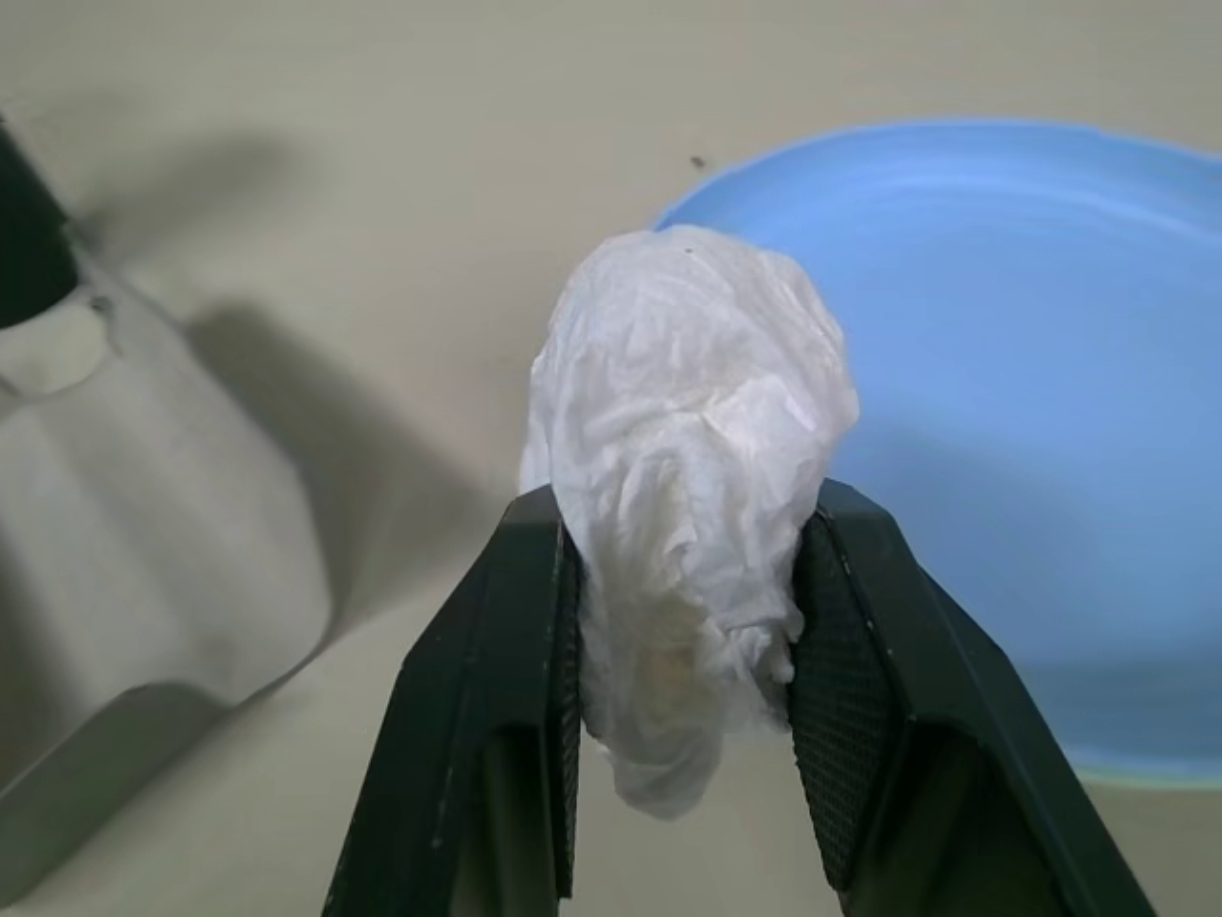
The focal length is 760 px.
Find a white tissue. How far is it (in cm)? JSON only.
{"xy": [694, 400], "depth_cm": 7.7}
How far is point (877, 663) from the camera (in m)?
0.062
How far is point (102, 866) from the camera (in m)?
0.154
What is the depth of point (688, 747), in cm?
7.8
